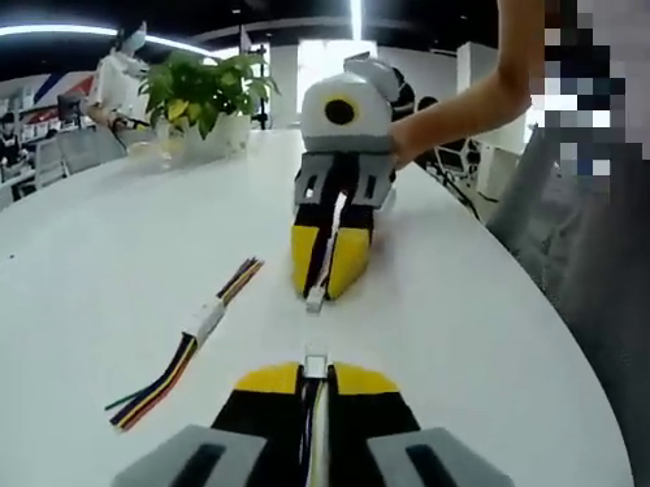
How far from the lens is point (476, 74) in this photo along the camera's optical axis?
3.545 metres

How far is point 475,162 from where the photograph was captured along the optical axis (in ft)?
11.135

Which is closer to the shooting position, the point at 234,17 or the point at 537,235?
the point at 537,235

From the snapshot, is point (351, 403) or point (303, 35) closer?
point (351, 403)

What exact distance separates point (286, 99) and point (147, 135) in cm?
459.3

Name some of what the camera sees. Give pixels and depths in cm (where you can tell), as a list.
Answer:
- small white JST connector (315, 364): 12.3 cm
- spare cable (199, 337)
- potted plant (203, 96): 54.0 cm
- white table (50, 291)

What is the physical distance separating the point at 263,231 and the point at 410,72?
5544 mm

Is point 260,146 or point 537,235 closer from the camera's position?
point 537,235

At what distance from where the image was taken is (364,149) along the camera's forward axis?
0.226 metres

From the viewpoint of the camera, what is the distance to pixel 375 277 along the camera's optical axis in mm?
204

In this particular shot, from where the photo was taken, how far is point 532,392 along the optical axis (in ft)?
0.324

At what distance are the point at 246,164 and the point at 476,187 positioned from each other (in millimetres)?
3733

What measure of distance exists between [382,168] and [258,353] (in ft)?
0.552

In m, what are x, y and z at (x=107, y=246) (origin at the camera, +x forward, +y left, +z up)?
(0.232, 0.238, -0.004)

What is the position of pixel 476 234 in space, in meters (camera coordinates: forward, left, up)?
(0.280, -0.173, 0.010)

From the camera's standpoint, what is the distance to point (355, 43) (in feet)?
14.228

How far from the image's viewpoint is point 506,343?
13.5 cm

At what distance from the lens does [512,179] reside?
282 millimetres
